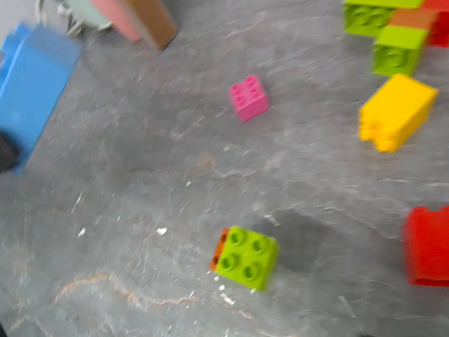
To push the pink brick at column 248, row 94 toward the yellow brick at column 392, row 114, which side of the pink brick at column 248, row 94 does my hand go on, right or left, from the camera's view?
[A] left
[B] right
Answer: [A] left
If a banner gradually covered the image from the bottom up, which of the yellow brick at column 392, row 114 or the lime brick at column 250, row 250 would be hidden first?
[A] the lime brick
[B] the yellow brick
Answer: [A] the lime brick
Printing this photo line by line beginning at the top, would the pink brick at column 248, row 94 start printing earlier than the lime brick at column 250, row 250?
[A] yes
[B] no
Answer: [A] yes
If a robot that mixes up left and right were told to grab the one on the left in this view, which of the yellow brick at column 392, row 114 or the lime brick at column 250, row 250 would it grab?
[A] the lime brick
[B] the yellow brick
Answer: [B] the yellow brick
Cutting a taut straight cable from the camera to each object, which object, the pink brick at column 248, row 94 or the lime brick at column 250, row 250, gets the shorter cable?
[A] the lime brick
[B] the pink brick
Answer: [A] the lime brick
